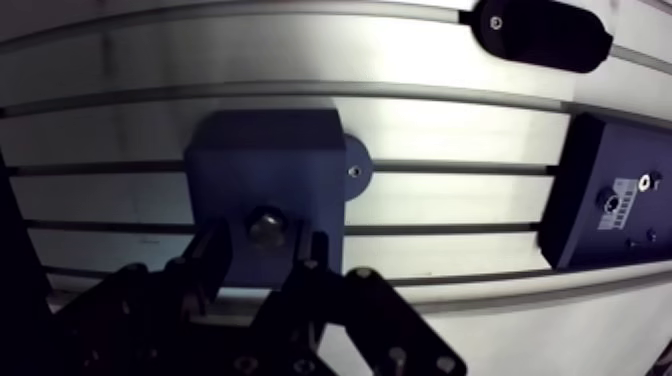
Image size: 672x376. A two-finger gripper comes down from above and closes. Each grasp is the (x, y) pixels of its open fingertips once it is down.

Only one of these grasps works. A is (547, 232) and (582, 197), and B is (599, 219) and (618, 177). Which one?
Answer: B

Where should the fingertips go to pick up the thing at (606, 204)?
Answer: [[592, 218], [618, 177]]

